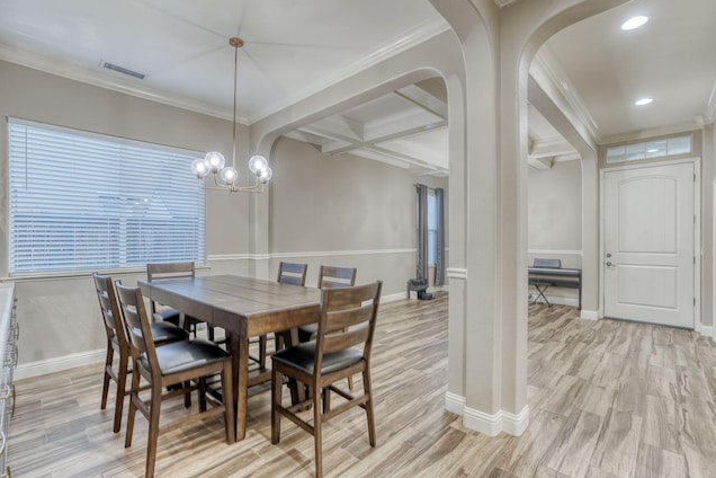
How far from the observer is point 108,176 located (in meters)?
3.47

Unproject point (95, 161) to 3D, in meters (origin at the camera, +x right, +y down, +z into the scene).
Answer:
(-2.53, -0.74, 3.39)

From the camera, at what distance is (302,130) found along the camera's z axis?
436 centimetres

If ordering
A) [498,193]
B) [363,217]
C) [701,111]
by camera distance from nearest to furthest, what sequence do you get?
[498,193] → [701,111] → [363,217]

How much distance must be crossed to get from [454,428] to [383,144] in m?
4.25

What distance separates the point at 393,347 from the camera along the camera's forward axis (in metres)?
3.81

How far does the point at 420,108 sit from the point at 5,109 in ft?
12.5

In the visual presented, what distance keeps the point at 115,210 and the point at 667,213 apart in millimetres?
6701

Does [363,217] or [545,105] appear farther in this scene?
[363,217]

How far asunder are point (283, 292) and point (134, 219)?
7.18ft

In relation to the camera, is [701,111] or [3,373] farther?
[701,111]

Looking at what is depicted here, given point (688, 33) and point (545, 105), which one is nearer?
point (688, 33)

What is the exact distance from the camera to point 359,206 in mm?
6042

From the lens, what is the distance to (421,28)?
8.34 feet

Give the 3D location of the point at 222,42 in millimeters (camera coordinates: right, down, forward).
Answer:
(-1080, -1566, 2804)

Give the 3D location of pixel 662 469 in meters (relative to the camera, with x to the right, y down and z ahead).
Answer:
(1.59, 1.20, 1.83)

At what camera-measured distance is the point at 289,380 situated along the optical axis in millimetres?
2449

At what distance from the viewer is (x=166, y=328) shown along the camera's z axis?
2604 mm

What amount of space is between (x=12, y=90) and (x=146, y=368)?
279 centimetres

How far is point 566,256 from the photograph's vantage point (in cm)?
614

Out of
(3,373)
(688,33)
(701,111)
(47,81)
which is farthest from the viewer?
(701,111)

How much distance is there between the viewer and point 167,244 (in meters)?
3.86

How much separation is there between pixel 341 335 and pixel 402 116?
3.28 m
